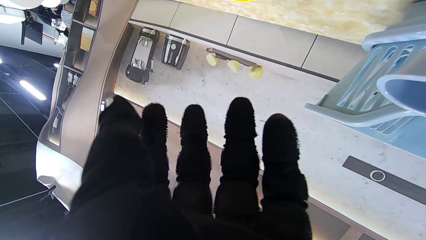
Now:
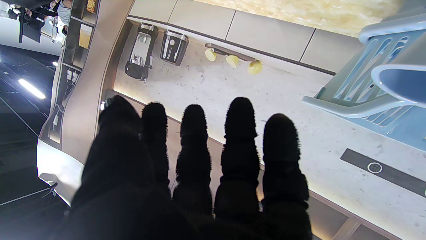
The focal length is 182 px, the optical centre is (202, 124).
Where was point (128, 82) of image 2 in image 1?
[129, 85]
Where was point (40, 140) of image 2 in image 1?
[39, 142]
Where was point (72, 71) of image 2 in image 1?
[73, 74]
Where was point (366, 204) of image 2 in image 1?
[369, 212]
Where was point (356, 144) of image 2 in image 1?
[358, 151]
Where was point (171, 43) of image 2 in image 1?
[173, 47]
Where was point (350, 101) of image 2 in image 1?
[354, 110]
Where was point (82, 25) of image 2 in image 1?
[84, 28]
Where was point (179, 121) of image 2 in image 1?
[178, 125]
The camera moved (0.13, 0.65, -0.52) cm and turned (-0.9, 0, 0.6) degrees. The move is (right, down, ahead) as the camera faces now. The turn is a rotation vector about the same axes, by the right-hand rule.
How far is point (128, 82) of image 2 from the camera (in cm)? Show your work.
In image 1: (129, 85)
Lens distortion: small
Corrected for the turn = (129, 85) rotated by (0.9, 0, -0.6) degrees = (128, 83)
Parallax in y = 83 − 82 = 1 px, too small to triangulate
Estimated depth ≈ 77.0 cm
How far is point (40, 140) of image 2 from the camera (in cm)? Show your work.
In image 1: (39, 142)
Lens distortion: small
Corrected for the turn = (39, 142) rotated by (0.9, 0, -0.6) degrees = (39, 141)
Parallax in x = 39 − 40 = -1 px, too small to triangulate
Estimated depth ≈ 107.3 cm
